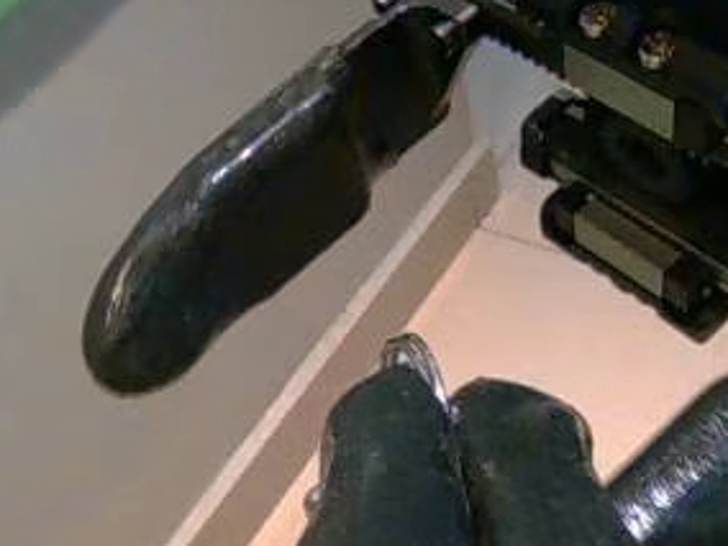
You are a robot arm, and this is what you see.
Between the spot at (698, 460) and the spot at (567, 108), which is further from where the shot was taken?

The spot at (567, 108), I'd say.

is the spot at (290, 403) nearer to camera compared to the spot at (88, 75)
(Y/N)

N.

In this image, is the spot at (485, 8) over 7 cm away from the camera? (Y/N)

Y.

